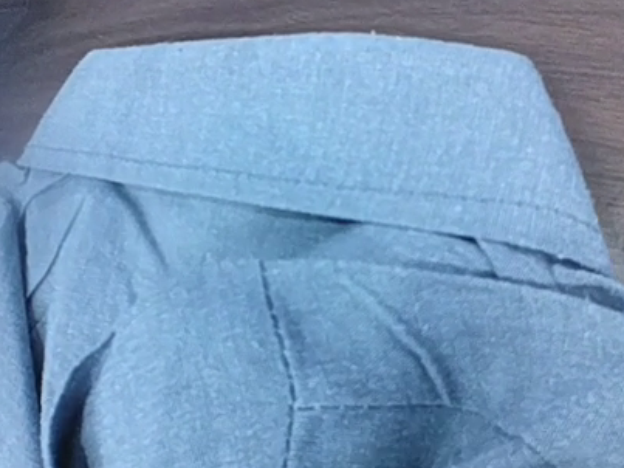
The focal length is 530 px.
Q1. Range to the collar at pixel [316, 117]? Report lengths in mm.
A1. Its depth is about 111 mm.

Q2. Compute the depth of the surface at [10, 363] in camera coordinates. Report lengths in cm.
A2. 14 cm or so.

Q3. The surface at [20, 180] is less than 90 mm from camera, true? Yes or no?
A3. No.

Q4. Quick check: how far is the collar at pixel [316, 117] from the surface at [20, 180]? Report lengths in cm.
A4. Just about 11 cm.

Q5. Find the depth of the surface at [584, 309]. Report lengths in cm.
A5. The surface at [584, 309] sits about 8 cm away.

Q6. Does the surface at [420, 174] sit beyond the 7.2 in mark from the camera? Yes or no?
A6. No.

